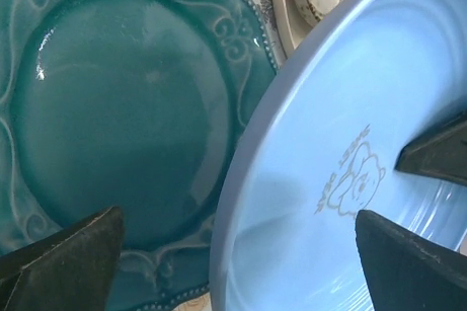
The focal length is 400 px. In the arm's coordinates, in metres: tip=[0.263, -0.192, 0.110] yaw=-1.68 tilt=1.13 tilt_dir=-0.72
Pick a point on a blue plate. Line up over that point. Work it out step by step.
Blue plate: pixel (426, 40)
Going straight down, the gripper lands at: (238, 217)
Gap right in the image: about 0.068 m
Gap up in the image: about 0.072 m
Image right, in the arm's axes = (cos(yaw), sin(yaw)) = (cos(-1.68), sin(-1.68)) = (-0.109, -0.994)
Image up, in the arm's axes = (-sin(yaw), cos(yaw)) = (0.994, -0.109)
Move = gap right * image right + gap up * image up = 0.068 * (-0.109, -0.994) + 0.072 * (0.994, -0.109) = (0.064, -0.075) m
New position = tip + move = (0.263, -0.192) + (0.064, -0.075) = (0.327, -0.267) m
Distance to move = sqrt(0.064^2 + (-0.075)^2) = 0.099 m
Lined up before the move (within 0.02 m)? 0.099 >= 0.02, so no
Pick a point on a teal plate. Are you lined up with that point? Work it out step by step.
Teal plate: pixel (100, 59)
Going straight down, the gripper lands at: (238, 217)
Gap right in the image: about -0.009 m
Gap up in the image: about 0.069 m
Image right, in the arm's axes = (cos(yaw), sin(yaw)) = (cos(-1.68), sin(-1.68)) = (-0.109, -0.994)
Image up, in the arm's axes = (-sin(yaw), cos(yaw)) = (0.994, -0.109)
Move = gap right * image right + gap up * image up = -0.009 * (-0.109, -0.994) + 0.069 * (0.994, -0.109) = (0.070, 0.001) m
New position = tip + move = (0.263, -0.192) + (0.070, 0.001) = (0.333, -0.191) m
Distance to move = sqrt(0.070^2 + 0.001^2) = 0.070 m
Lined up (within 0.02 m)? 0.070 >= 0.02, so no
